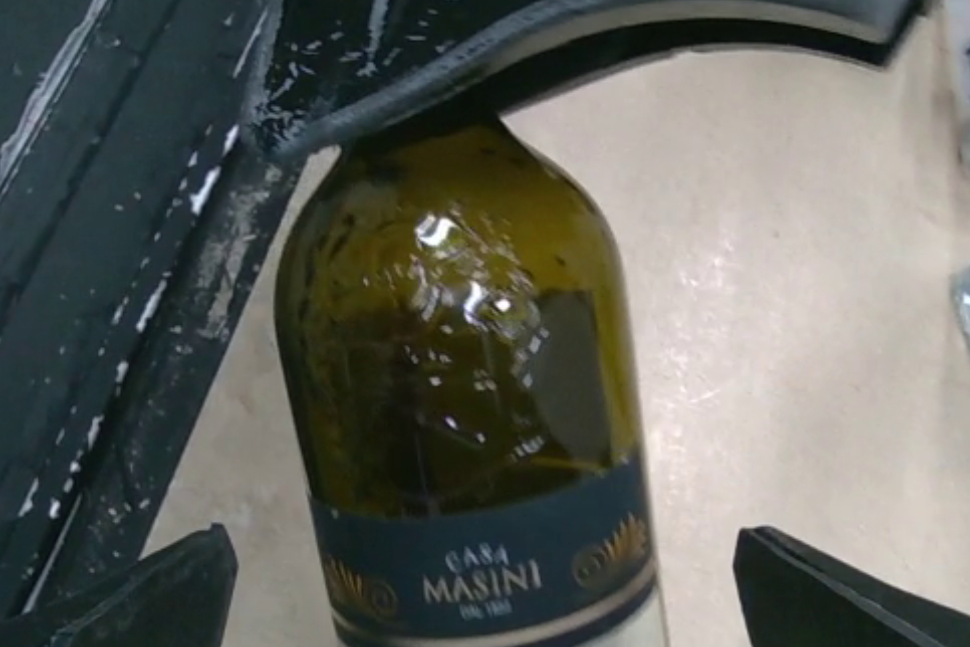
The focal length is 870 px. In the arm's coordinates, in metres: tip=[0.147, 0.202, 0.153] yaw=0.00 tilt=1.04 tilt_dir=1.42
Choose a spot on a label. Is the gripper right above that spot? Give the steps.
Label: pixel (497, 603)
Spot straight below the gripper: (467, 552)
Offset right in the image ≈ 0.007 m
Offset up in the image ≈ -0.009 m
Image right, in the arm's axes = (cos(yaw), sin(yaw)) = (cos(0.00), sin(0.00)) = (1.000, 0.000)
Image up, in the arm's axes = (-sin(yaw), cos(yaw)) = (0.000, 1.000)
Move = offset right * image right + offset up * image up = 0.007 * (1.000, 0.000) + (-0.009) * (0.000, 1.000) = (0.007, -0.009) m
Target = tip + move = (0.147, 0.202) + (0.007, -0.009) = (0.154, 0.193) m
Length of the move = sqrt(0.007^2 + (-0.009)^2) = 0.011 m
Lined up (within 0.02 m)? 0.011 < 0.02, so yes
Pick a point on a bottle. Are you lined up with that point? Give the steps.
Bottle: pixel (448, 288)
Spot straight below the gripper: (467, 552)
Offset right in the image ≈ -0.007 m
Offset up in the image ≈ 0.045 m
Image right, in the arm's axes = (cos(yaw), sin(yaw)) = (cos(0.00), sin(0.00)) = (1.000, 0.000)
Image up, in the arm's axes = (-sin(yaw), cos(yaw)) = (0.000, 1.000)
Move = offset right * image right + offset up * image up = -0.007 * (1.000, 0.000) + 0.045 * (0.000, 1.000) = (-0.007, 0.045) m
Target = tip + move = (0.147, 0.202) + (-0.007, 0.045) = (0.140, 0.247) m
Length of the move = sqrt((-0.007)^2 + 0.045^2) = 0.046 m
Lined up (within 0.02 m)? 0.046 >= 0.02, so no
